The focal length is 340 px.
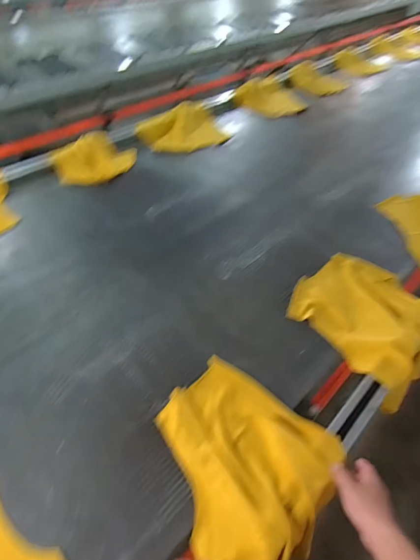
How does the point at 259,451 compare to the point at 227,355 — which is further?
the point at 227,355

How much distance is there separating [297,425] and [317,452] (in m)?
0.060

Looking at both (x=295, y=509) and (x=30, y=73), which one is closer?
(x=295, y=509)

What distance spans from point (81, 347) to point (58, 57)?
220.9 centimetres

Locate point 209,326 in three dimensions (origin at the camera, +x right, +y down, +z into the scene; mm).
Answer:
(-2, 114, 832)

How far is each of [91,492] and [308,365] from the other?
0.512m

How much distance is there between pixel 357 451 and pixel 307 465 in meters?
1.120

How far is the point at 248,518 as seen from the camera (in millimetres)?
567

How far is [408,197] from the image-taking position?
4.302 ft

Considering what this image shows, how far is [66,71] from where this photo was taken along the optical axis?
2.253 m

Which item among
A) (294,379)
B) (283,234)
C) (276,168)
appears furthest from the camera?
(276,168)

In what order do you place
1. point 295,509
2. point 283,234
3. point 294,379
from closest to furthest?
1. point 295,509
2. point 294,379
3. point 283,234

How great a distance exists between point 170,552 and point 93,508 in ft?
0.503

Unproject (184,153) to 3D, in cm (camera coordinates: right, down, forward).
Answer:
(-10.7, -53.3, 143.6)

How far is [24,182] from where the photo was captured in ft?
4.038

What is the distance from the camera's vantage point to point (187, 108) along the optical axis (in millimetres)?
1565

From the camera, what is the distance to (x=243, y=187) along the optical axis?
4.255ft

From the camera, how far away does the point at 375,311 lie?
893mm

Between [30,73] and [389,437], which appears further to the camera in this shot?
[30,73]

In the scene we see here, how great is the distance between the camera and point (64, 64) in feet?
7.226

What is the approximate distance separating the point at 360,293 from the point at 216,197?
1.985ft

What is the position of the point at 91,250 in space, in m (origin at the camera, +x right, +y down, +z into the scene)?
(-0.354, -0.088, 1.017)

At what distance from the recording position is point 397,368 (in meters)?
0.801
